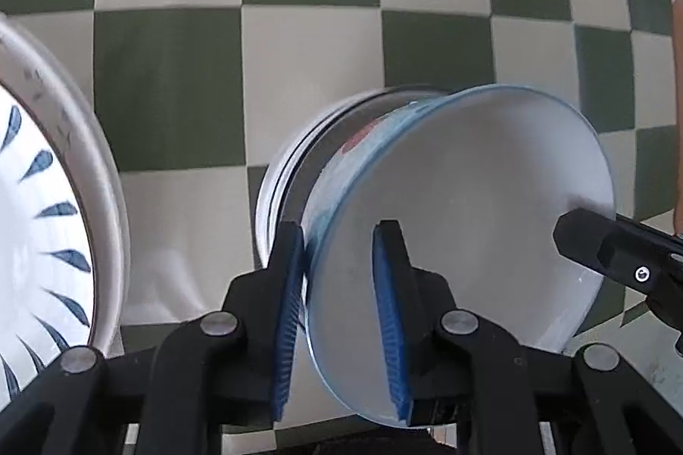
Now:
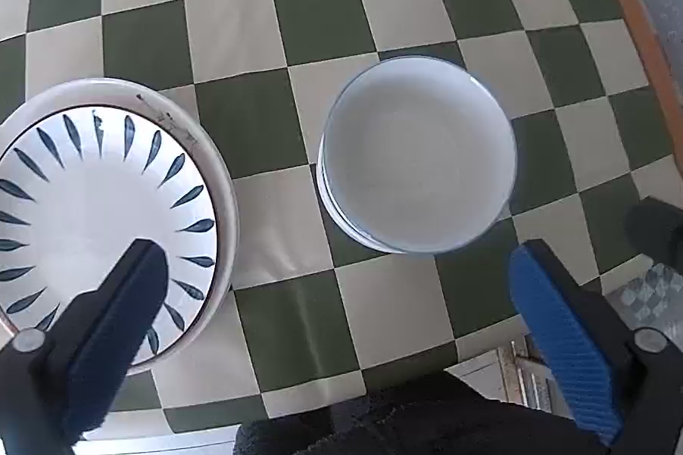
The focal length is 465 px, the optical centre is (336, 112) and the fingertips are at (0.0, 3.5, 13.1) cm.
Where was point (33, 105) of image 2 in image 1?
out of view
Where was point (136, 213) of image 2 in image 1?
out of view
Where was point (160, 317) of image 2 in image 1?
[22, 366]
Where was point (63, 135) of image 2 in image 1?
out of view
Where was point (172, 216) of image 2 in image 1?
[33, 231]
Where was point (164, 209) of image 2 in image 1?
[24, 219]
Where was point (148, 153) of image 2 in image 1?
[2, 135]
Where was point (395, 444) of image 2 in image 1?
out of view
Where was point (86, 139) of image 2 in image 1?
out of view
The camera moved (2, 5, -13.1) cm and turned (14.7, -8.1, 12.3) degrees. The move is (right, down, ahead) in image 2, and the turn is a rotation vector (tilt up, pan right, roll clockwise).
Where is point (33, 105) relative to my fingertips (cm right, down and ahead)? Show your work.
Match in image 1: out of view, so can't triangulate
Depth ≈ 28.1 cm
Right of the camera ≈ -21.6 cm
Down from the camera ≈ -0.5 cm
From the fingertips = (right, down, depth) - fingertips = (-21.6, -0.5, 28.1) - (0.0, 3.5, 13.1) = (-21.6, -4.0, 15.0) cm
Between the fingers? no
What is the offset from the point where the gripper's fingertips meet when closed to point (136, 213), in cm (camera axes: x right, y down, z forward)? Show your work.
Match in image 1: out of view, so can't triangulate
Depth ≈ 29.4 cm
Right of the camera ≈ -13.8 cm
Down from the camera ≈ 7.0 cm
From the fingertips = (right, down, depth) - fingertips = (-13.8, 7.0, 29.4) - (0.0, 3.5, 13.1) = (-13.8, 3.5, 16.3) cm
Between the fingers? no
